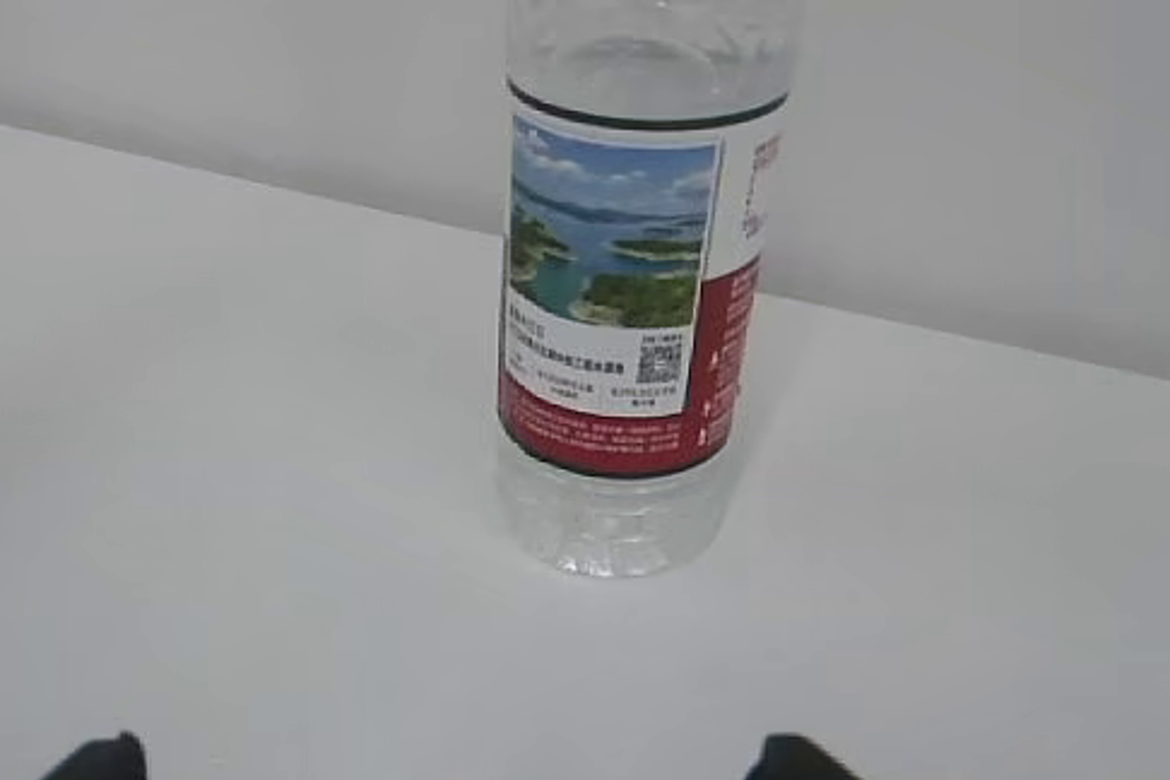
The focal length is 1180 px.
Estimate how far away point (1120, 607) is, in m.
0.310
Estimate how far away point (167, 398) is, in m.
0.390
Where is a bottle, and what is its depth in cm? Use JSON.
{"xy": [646, 97], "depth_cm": 24.3}
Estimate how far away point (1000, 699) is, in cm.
28.5
